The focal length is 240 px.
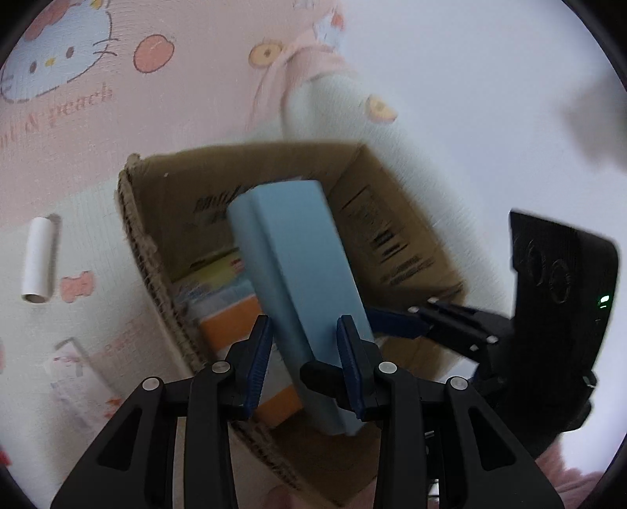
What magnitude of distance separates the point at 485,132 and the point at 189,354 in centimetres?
50.4

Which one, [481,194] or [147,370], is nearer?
[147,370]

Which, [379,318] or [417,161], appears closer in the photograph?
[379,318]

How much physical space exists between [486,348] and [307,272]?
4.76 inches

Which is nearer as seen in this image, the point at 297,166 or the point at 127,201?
the point at 127,201

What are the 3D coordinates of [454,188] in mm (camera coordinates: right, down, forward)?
(226, -111, 311)

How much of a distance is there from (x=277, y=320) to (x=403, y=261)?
0.249 metres

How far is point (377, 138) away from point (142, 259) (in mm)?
338

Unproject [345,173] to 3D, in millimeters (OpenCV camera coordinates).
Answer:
(54, -126, 331)

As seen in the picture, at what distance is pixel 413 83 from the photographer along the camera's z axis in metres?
0.336

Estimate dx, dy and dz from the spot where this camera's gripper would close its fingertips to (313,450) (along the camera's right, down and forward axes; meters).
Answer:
(0.004, 0.110, 0.011)

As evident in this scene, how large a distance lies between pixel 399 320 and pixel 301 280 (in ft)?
0.267

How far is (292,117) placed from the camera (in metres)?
0.384

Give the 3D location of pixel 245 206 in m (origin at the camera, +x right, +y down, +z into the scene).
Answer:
(-0.033, -0.028, 0.119)

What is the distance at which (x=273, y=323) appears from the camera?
12.1cm

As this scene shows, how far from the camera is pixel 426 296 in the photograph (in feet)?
1.009

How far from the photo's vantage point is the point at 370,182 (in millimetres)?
314

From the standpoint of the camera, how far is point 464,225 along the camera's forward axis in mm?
300

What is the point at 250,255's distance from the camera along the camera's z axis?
12.2 cm

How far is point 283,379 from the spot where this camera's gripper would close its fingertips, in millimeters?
86

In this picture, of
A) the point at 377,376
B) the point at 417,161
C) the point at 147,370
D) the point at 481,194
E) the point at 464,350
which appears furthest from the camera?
the point at 481,194

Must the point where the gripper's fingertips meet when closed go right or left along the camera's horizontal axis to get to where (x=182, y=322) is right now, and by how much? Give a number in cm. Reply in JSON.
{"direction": "left", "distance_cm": 5.8}

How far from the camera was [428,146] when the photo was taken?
1.082 feet

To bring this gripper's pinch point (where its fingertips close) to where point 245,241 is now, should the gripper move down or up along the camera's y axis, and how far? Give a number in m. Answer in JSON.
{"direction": "up", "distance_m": 0.045}

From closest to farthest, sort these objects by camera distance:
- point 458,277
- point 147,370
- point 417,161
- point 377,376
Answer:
point 377,376
point 147,370
point 458,277
point 417,161

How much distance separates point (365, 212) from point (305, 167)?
122 mm

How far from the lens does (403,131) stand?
12.44 inches
